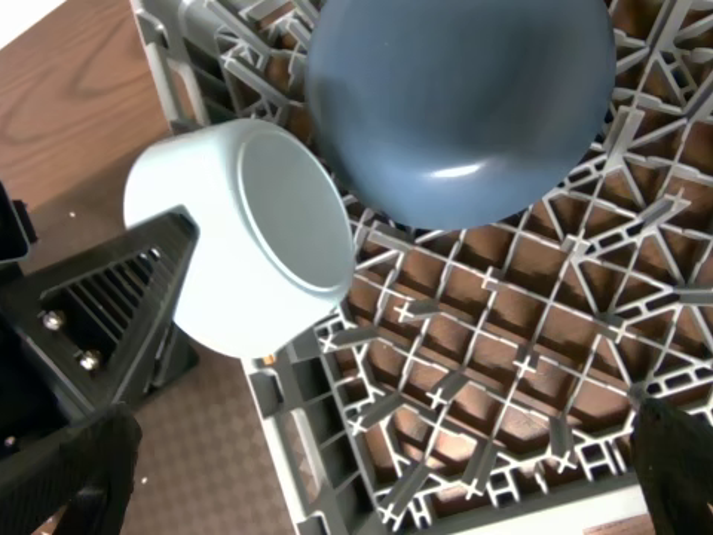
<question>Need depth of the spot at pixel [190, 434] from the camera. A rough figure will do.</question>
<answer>44 cm</answer>
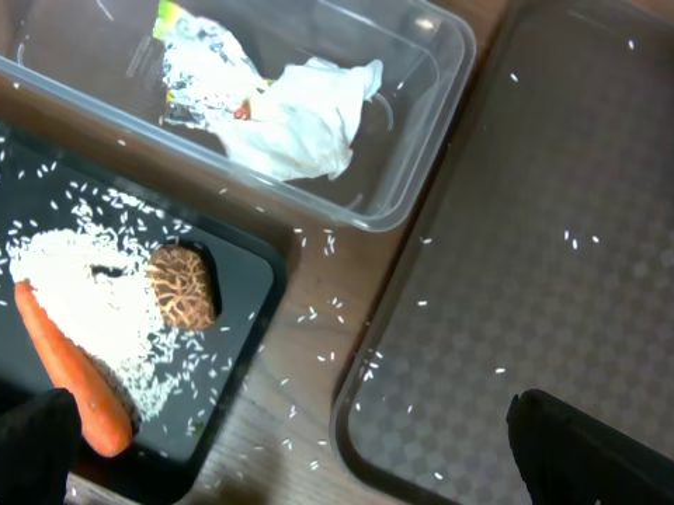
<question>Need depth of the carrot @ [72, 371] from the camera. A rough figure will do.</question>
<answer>30 cm</answer>
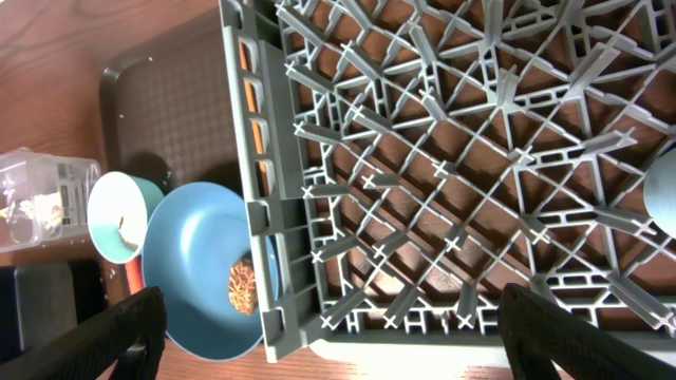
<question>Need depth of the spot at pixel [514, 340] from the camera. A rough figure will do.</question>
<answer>9 cm</answer>
